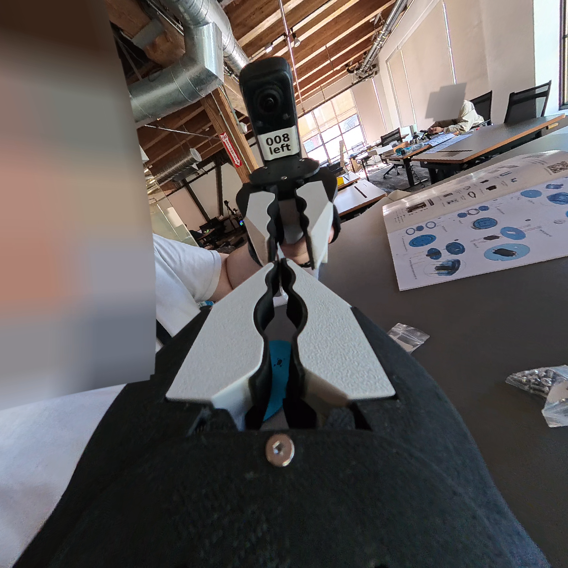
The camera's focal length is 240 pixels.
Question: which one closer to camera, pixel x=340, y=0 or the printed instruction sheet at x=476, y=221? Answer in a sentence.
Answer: The printed instruction sheet at x=476, y=221 sits closer.

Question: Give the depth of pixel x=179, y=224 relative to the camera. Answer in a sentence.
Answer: It's 4.00 m away.

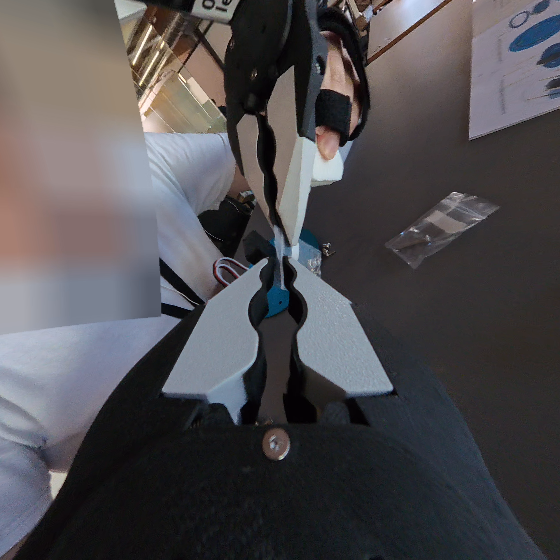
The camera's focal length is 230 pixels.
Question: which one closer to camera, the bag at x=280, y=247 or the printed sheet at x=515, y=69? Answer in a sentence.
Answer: The bag sits closer.

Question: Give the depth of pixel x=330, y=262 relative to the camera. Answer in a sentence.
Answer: It's 0.23 m away.

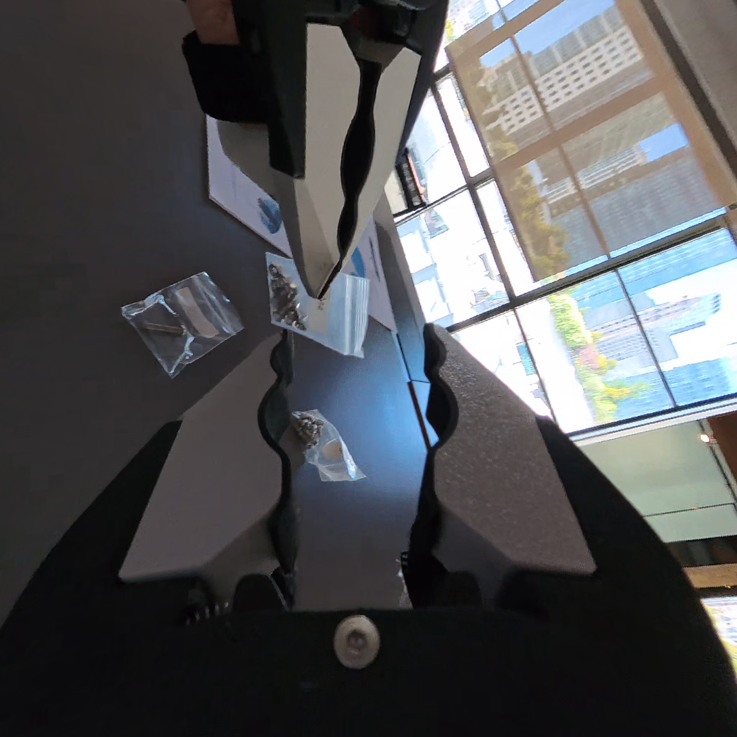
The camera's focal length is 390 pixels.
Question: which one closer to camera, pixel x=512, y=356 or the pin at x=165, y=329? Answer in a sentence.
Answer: The pin at x=165, y=329 sits closer.

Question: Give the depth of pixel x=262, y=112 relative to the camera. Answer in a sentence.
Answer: It's 0.13 m away.

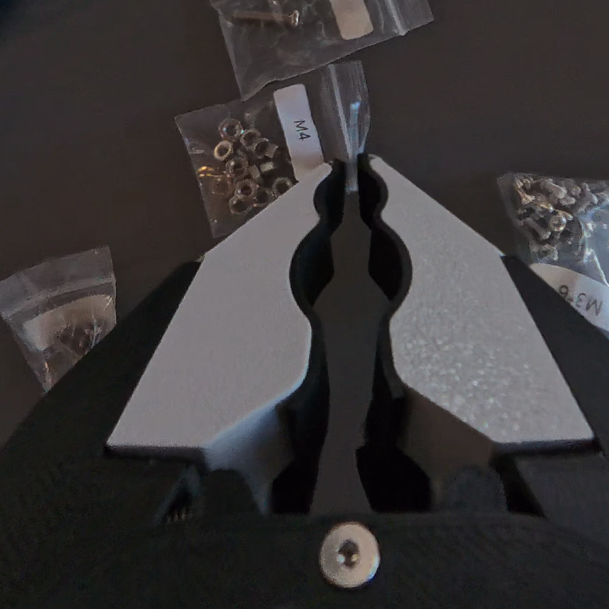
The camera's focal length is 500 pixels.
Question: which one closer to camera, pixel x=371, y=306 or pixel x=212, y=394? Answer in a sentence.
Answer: Pixel x=212, y=394 sits closer.

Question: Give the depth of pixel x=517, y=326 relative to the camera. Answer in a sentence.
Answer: It's 0.08 m away.

